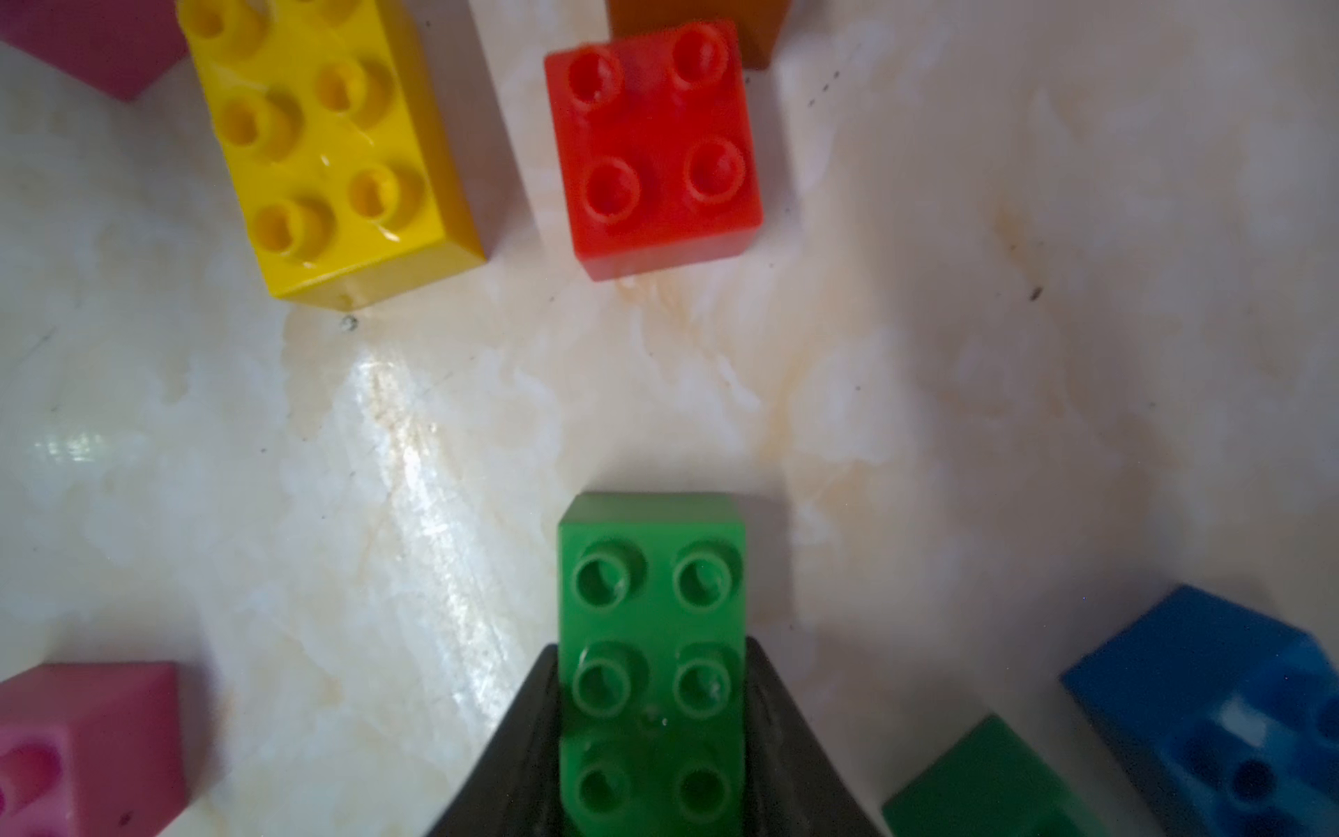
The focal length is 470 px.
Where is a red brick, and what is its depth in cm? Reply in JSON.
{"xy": [651, 144], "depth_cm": 7.7}
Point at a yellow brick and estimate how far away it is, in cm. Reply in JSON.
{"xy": [326, 144], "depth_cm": 7.7}
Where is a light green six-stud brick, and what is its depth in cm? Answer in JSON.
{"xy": [651, 579], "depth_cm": 8.0}
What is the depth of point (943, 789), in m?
0.09
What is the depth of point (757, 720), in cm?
7.6
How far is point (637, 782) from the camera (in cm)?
8.0
